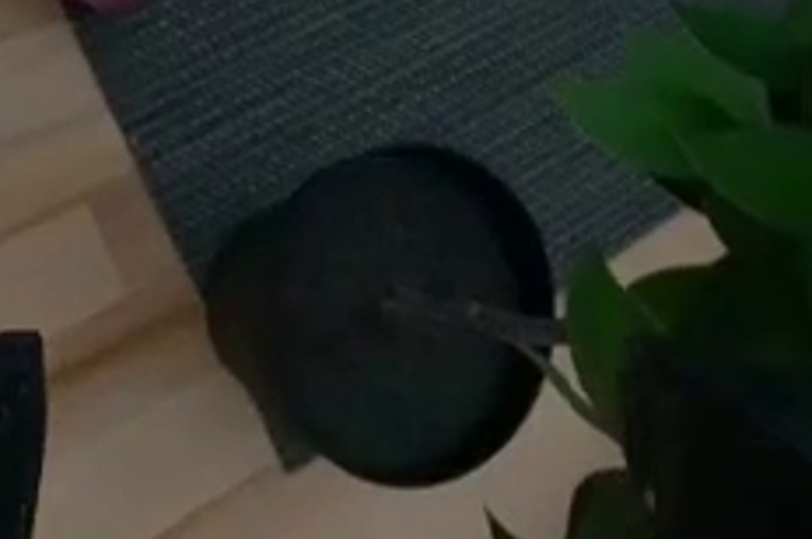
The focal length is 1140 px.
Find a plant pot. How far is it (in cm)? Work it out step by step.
Pixel: (400, 239)
Opposite edges: (262, 412), (534, 226)
Apparent span = √((534 - 262)² + (412 - 226)²) = 330 px
True span ≈ 12.5 cm
Depth = focal length × true span / apparent span = 1140 × 12.5 / 330 = 43.2 cm
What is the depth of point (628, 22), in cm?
57.1
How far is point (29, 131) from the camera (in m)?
0.442
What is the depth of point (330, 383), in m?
0.394
